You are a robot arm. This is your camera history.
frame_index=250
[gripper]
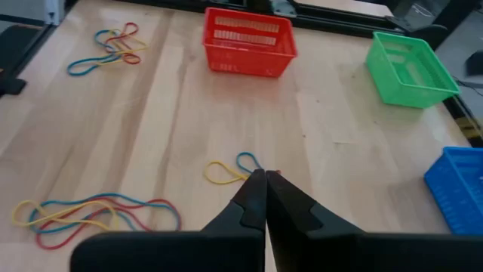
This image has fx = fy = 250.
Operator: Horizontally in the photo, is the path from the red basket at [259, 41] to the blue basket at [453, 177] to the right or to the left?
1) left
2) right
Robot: 2
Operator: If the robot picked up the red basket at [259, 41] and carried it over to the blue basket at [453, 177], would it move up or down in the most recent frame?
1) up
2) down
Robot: 2
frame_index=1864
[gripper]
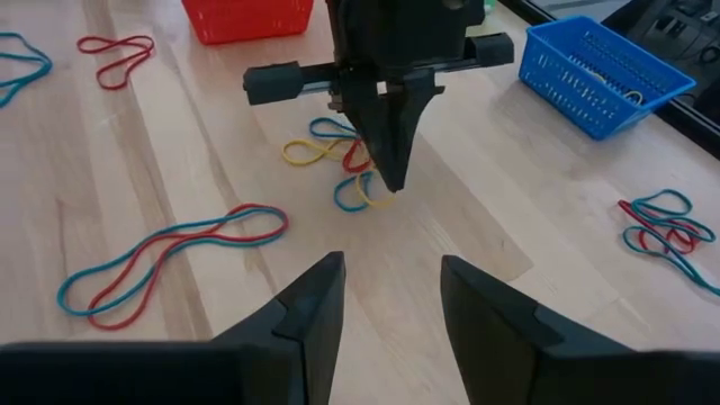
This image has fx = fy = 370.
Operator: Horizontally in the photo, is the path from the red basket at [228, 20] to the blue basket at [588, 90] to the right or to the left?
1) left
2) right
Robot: 2
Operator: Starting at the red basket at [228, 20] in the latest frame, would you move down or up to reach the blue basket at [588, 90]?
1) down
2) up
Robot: 1
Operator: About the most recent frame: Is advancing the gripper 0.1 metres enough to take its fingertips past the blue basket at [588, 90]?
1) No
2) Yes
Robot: 1
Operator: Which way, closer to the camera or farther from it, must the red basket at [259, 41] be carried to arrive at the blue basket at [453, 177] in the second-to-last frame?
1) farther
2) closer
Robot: 2
